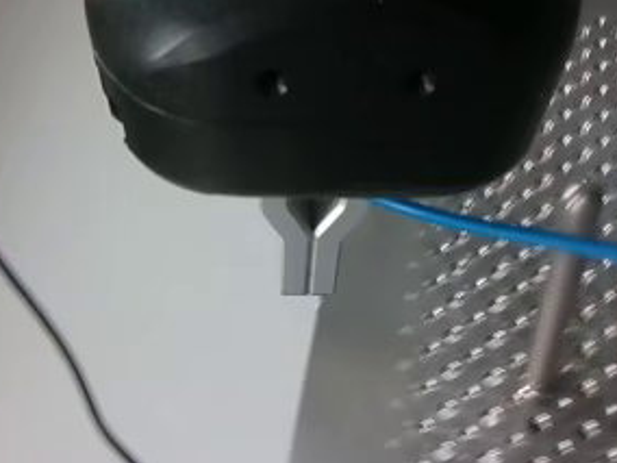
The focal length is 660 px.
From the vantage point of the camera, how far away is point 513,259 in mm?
362

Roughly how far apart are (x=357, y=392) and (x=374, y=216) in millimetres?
108

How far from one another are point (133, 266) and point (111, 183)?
7.7 centimetres

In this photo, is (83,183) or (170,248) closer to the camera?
(170,248)

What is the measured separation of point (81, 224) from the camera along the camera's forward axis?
439 millimetres

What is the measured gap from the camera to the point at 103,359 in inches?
14.86

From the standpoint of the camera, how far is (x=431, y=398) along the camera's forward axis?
32.8 cm

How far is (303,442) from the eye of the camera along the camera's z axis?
1.072 feet

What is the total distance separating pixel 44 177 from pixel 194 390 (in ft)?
0.709

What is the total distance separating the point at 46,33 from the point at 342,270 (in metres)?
0.380

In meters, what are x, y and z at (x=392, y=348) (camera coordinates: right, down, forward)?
(0.043, 0.061, 0.346)

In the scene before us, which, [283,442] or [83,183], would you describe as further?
[83,183]

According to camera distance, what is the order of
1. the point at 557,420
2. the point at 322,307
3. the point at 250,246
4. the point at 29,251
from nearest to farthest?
1. the point at 557,420
2. the point at 322,307
3. the point at 250,246
4. the point at 29,251

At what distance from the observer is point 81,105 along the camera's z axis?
0.513 m

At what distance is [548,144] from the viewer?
39.7 cm

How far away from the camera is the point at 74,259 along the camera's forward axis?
1.386ft

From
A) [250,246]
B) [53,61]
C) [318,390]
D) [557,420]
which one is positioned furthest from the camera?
[53,61]

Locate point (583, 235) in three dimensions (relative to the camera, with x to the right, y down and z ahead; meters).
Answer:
(0.083, 0.001, 0.207)

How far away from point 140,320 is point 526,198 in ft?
0.766

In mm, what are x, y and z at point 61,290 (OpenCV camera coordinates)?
(-157, 37, 411)

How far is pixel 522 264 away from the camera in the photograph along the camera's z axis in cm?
36.0

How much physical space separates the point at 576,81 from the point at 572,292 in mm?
226
